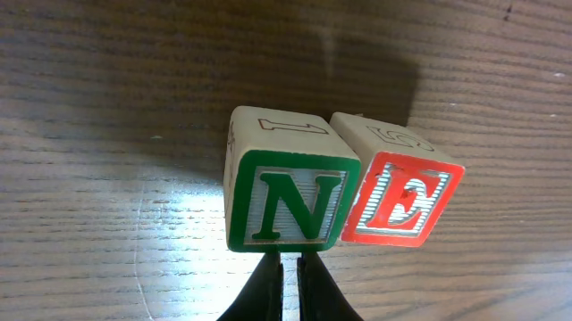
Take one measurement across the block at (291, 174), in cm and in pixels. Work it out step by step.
Real span ≈ 3.8 cm
Edge pixels: (284, 251), (298, 113)
Span in the image = sqrt((298 - 284)^2 + (251 - 113)^2) = 139 px
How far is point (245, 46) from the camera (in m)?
0.08
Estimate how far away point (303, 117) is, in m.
0.09
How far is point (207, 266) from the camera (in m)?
0.11
